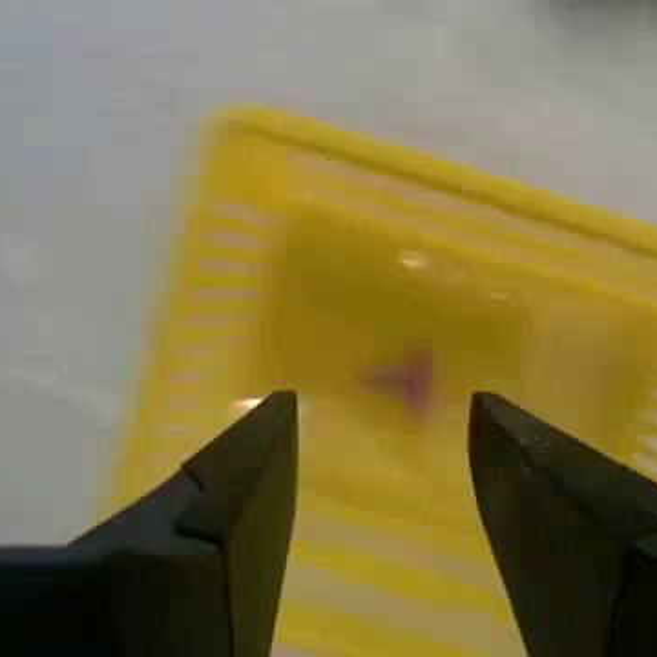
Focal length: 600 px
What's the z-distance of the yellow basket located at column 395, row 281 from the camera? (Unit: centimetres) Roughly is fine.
18

